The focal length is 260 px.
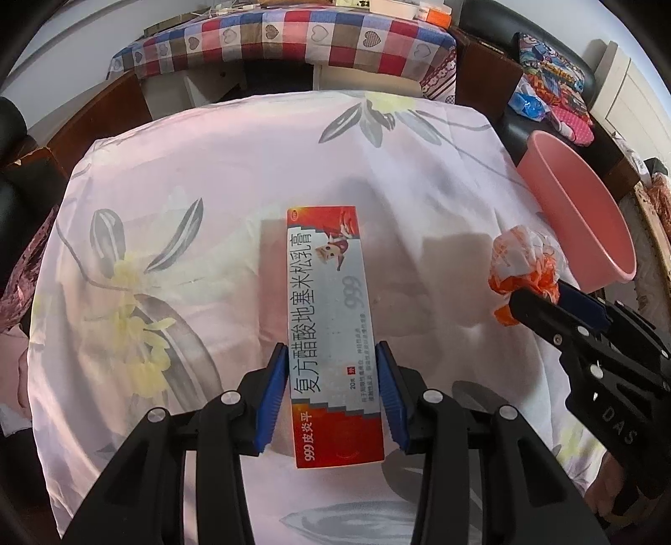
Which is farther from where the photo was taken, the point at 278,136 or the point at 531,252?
the point at 278,136

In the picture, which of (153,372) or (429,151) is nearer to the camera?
(153,372)

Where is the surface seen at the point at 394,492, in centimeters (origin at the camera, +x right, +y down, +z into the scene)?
(3.4, 11.5, 10.6)

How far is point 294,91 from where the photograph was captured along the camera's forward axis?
104.2 cm

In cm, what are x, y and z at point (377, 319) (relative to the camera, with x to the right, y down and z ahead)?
(2.5, 2.0, 14.4)

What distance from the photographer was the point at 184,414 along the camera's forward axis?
7.2 cm

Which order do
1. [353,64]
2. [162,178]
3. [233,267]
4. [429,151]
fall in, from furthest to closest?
[353,64], [429,151], [162,178], [233,267]

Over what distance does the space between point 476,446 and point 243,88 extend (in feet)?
5.23

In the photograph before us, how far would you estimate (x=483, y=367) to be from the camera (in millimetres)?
135

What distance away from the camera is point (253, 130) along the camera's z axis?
0.640 feet

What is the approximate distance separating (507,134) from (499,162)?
601mm

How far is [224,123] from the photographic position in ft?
0.63

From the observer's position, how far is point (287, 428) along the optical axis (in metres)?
0.12

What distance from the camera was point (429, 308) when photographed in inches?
5.86

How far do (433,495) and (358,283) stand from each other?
101 millimetres

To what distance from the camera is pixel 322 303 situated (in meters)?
0.12

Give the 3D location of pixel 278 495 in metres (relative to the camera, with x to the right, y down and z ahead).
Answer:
(-0.029, 0.111, 0.101)

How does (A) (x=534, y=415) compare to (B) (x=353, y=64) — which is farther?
(B) (x=353, y=64)

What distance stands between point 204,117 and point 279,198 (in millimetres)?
138

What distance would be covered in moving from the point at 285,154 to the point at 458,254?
15.4 centimetres

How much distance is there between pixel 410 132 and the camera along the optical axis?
0.652 feet

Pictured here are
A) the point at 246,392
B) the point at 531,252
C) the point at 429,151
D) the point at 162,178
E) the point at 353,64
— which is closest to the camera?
the point at 246,392

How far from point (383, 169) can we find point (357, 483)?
0.701ft
